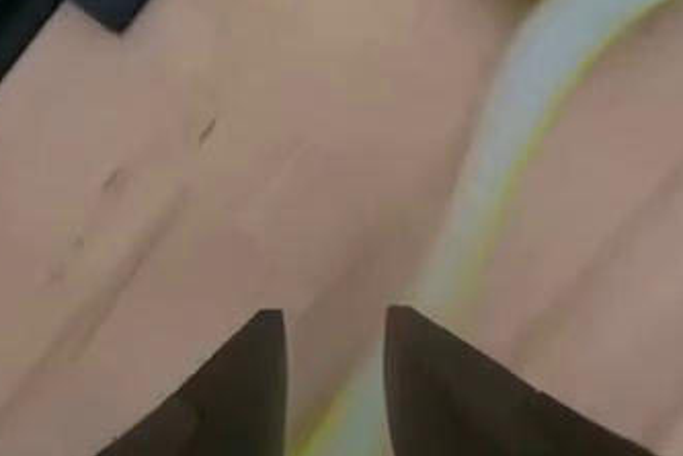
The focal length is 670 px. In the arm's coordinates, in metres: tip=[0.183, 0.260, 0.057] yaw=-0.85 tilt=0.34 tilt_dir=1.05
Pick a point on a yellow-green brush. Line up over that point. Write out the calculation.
Yellow-green brush: at (528, 77)
Spot straight below the gripper: (345, 283)
Gap right in the picture ≈ 0.041 m
Gap up in the picture ≈ 0.050 m
Picture right, in the arm's axes = (cos(yaw), sin(yaw)) = (cos(-0.85), sin(-0.85)) = (0.660, -0.751)
Picture up, in the arm's axes = (-sin(yaw), cos(yaw)) = (0.751, 0.660)
Move = gap right * picture right + gap up * picture up = 0.041 * (0.660, -0.751) + 0.050 * (0.751, 0.660) = (0.065, 0.002) m
Goal = tip + move = (0.183, 0.260) + (0.065, 0.002) = (0.248, 0.262) m
Distance to move = sqrt(0.065^2 + 0.002^2) = 0.065 m
Lined up to begin with (within 0.02 m)? 0.065 >= 0.02, so no
